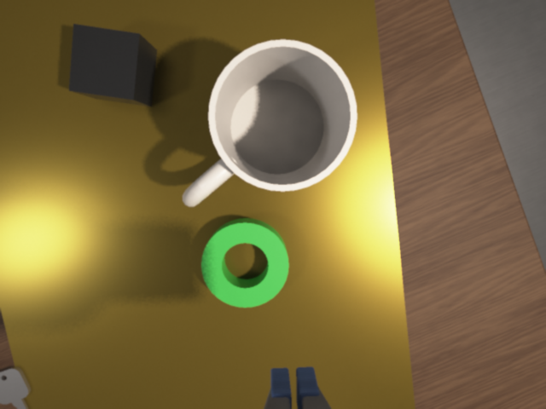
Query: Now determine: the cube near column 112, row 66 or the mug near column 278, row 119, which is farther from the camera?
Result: the mug
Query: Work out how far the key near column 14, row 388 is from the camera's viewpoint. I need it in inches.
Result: 11.7 in
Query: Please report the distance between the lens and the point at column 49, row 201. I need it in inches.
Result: 11.1 in
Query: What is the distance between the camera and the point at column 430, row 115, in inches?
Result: 11.0 in
